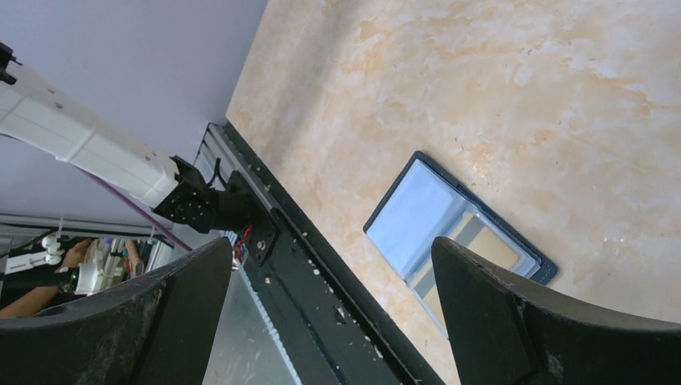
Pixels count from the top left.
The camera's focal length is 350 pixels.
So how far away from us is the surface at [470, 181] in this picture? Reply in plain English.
Around 29.9 cm.
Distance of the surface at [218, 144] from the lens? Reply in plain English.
It's 71.7 cm away.
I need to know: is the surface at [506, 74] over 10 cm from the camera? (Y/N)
Y
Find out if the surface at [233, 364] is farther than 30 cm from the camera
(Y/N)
Y
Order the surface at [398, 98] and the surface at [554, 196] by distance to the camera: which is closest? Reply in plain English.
Pretty sure it's the surface at [554, 196].
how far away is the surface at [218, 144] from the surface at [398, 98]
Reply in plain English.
I get 46.5 cm.
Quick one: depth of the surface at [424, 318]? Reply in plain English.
Maybe 31.2 cm.
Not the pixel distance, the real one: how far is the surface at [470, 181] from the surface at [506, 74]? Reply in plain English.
The distance is about 9.5 cm.
